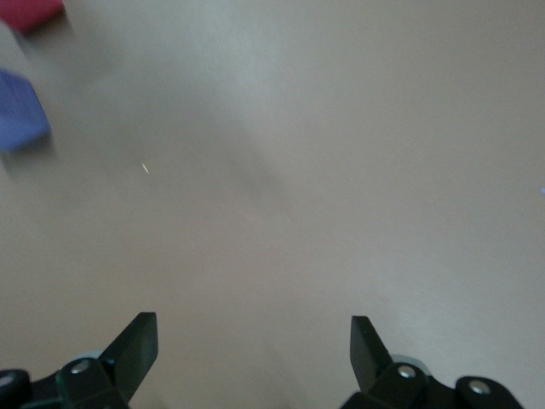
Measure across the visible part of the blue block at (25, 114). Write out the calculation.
Actual size ~ 6.9 cm
Edge pixels: (25, 78), (25, 144)
Size in pixels = 144 - 78 = 66 px
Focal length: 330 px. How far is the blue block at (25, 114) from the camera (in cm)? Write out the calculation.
Distance from the camera = focal length * actual size / size in pixels = 330 * 6.9 / 66 = 34.5 cm
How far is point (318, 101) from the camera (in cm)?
33.0
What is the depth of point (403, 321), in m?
0.333
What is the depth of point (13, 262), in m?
0.364
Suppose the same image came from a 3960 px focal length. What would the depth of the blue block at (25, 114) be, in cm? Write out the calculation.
Distance from the camera = focal length * actual size / size in pixels = 3960 * 6.9 / 66 = 414.0 cm
